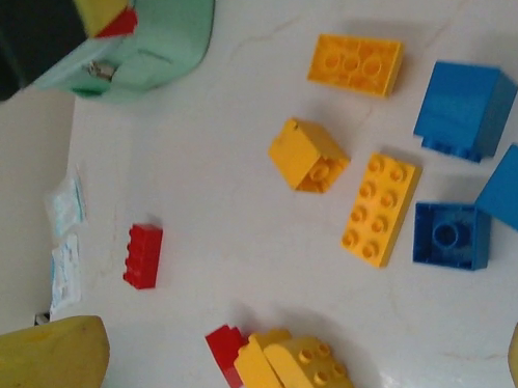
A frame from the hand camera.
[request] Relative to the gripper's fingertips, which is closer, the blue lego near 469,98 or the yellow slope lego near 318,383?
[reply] the blue lego
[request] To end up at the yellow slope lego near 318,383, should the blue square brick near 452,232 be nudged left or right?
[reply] left
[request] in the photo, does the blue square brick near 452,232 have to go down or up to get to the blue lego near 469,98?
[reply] up
